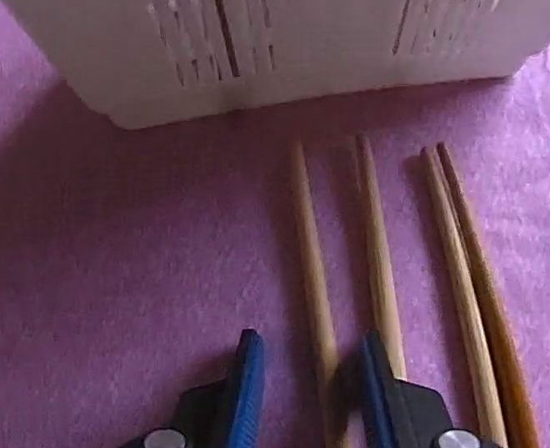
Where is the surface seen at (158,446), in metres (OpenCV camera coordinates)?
(-0.020, 0.038, 0.080)

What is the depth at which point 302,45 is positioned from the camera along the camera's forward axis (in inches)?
4.60

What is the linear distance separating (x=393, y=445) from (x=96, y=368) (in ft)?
0.286

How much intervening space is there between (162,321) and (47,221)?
4.8cm

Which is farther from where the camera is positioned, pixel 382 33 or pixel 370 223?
pixel 370 223

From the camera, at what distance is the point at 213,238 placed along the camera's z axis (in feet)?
0.459

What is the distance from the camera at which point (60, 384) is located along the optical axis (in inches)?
5.20

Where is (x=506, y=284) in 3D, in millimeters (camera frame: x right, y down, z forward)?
(64, 17, 131)

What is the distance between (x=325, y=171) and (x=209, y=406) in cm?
7.4

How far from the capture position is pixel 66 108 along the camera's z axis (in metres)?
0.154

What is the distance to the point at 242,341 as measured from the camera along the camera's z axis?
0.121 metres

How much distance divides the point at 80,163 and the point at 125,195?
19mm

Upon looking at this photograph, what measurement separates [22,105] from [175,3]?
9.0cm

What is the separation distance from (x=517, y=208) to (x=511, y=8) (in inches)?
2.27

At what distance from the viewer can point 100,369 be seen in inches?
5.22

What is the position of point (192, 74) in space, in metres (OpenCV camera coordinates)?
(-0.021, -0.037, 0.124)

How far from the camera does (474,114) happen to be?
145 millimetres

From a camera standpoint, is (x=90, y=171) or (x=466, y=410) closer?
(x=466, y=410)

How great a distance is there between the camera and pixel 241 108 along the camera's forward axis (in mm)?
149

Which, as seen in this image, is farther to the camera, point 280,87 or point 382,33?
point 280,87

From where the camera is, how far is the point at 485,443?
0.245 ft
